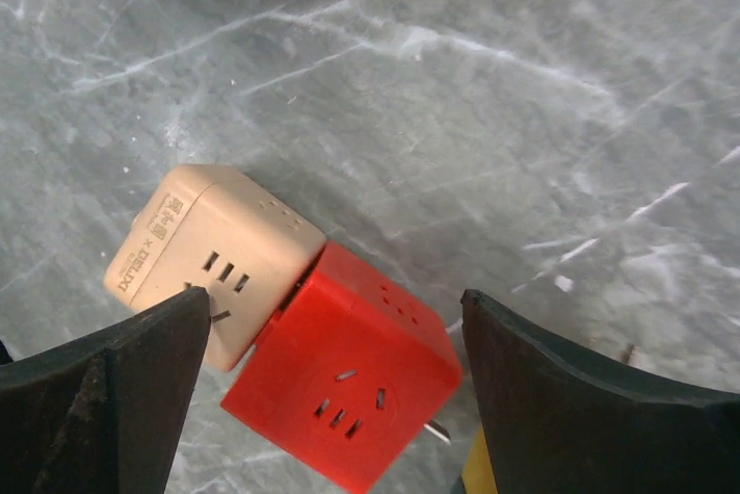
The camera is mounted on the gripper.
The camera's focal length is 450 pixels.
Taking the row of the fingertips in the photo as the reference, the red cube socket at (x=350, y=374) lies below it.
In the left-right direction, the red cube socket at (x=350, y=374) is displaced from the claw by 6 millimetres to the right.
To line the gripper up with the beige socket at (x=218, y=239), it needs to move 39 millimetres to the left.
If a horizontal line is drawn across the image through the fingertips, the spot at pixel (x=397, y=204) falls above it.
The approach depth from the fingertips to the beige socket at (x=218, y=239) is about 16 millimetres.
